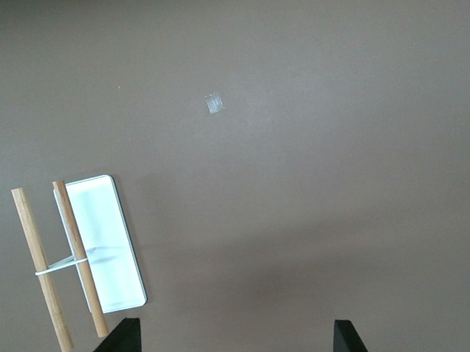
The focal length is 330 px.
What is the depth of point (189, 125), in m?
0.542
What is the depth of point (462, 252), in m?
0.553
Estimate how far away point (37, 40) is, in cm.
53.3
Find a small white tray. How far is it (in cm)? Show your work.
Pixel: (94, 201)
Edge pixels: (88, 178), (125, 308)
Span in pixels = √((125 - 88)² + (308 - 178)²) = 135 px
Physical span ≈ 24.0 cm
Depth = focal length × physical span / span in pixels = 330 × 24.0 / 135 = 58.7 cm
